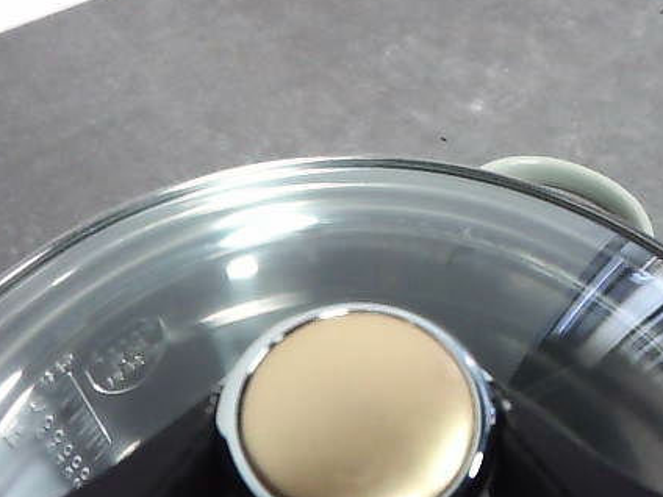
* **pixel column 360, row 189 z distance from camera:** 19.6cm
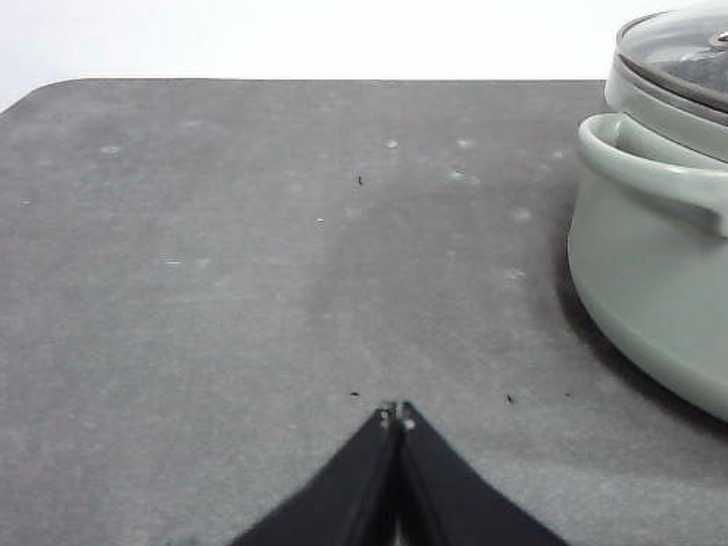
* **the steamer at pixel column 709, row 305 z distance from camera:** 25.1cm
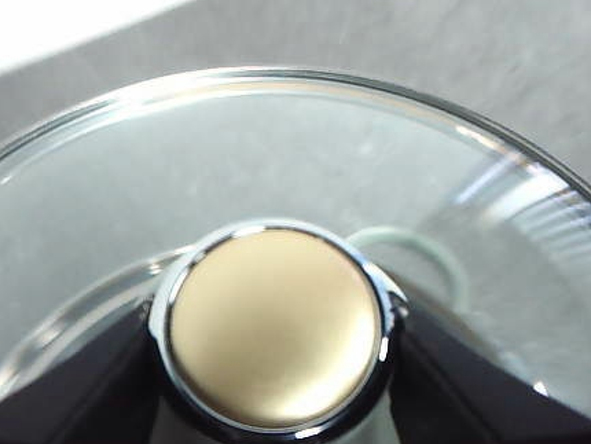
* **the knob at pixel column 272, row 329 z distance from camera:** 10.0cm
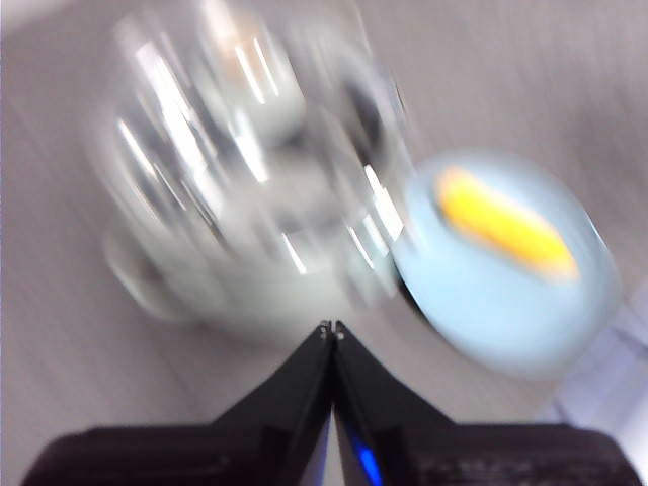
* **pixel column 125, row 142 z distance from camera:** 37.6cm
